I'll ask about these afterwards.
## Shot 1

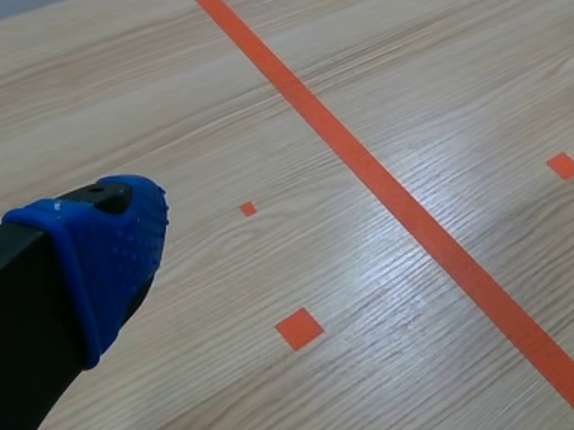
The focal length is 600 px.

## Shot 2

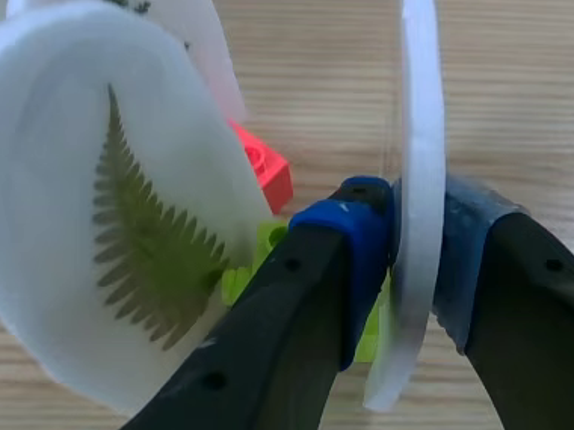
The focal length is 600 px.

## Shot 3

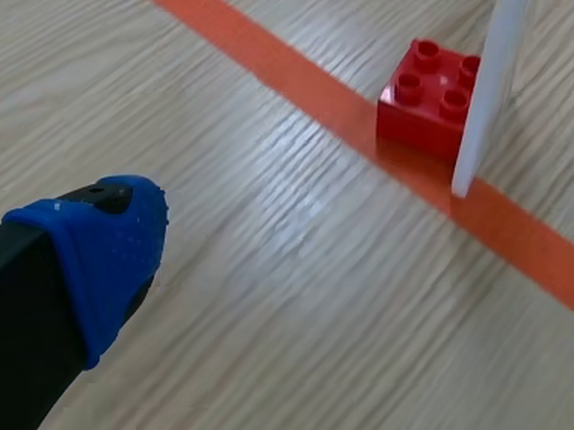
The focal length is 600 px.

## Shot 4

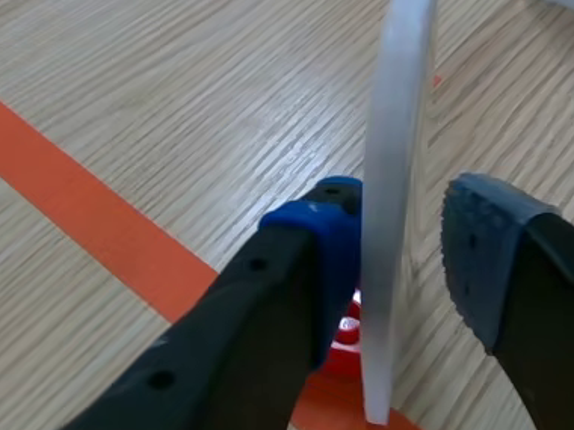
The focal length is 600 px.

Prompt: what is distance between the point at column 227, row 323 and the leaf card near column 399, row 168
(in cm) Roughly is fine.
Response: I get 4 cm.

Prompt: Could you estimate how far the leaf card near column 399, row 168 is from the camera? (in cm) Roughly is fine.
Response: Close to 11 cm.

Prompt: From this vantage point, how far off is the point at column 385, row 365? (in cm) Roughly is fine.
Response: The depth is 14 cm.

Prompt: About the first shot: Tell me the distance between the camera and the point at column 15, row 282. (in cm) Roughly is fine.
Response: The point at column 15, row 282 sits about 8 cm away.

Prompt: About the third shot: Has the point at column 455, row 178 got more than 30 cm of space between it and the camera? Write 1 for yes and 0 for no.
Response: 0

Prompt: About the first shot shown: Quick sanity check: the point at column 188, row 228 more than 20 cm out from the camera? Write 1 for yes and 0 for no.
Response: 1

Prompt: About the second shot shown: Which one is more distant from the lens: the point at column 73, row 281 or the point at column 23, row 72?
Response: The point at column 73, row 281.

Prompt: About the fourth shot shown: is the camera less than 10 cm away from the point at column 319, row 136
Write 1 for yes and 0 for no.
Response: 0

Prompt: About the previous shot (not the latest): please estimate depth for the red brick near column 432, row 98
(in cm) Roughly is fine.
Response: Roughly 19 cm from the viewpoint.

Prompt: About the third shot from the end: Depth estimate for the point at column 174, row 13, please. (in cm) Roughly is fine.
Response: It's roughly 14 cm from the lens.

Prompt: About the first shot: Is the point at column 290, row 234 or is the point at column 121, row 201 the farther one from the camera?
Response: The point at column 290, row 234.

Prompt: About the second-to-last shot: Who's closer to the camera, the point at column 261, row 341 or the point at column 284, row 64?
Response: The point at column 261, row 341 is closest.

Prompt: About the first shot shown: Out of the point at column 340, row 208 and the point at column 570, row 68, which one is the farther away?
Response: Probably the point at column 570, row 68.

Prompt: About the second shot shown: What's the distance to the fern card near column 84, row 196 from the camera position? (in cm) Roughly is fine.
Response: About 10 cm from the camera.

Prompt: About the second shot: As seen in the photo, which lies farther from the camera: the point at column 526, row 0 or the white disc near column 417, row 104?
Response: It would be the point at column 526, row 0.

